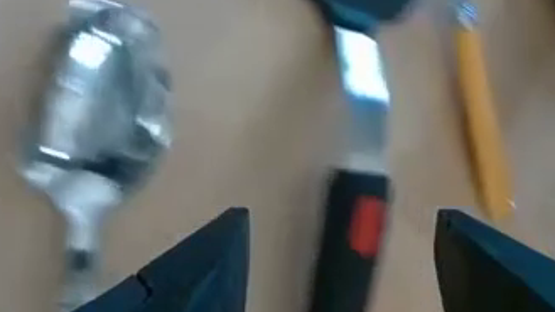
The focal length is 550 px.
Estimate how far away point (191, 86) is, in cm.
18.5
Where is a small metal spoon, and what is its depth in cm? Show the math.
Position in the image: (96, 117)
Edges: (65, 248), (137, 11)
Size in the image = √((137 - 65)² + (248 - 11)²) = 248 px
Real size ≈ 7.7 cm
Distance from the camera = focal length × real size / size in the image = 550 × 7.7 / 248 = 17.1 cm
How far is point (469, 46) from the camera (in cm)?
24.3
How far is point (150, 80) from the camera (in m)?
0.172
